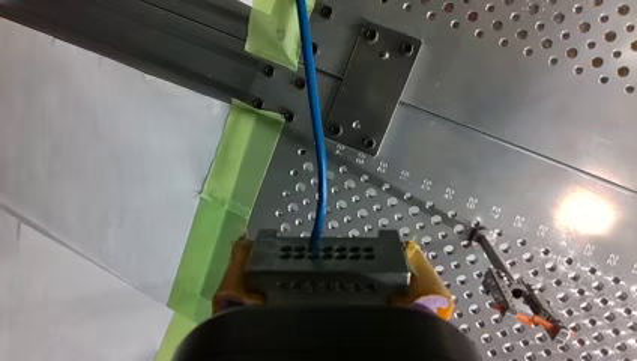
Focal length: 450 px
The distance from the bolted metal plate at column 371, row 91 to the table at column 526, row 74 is 121 mm.
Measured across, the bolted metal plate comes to 50 mm.
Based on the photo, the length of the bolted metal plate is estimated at 99 mm.
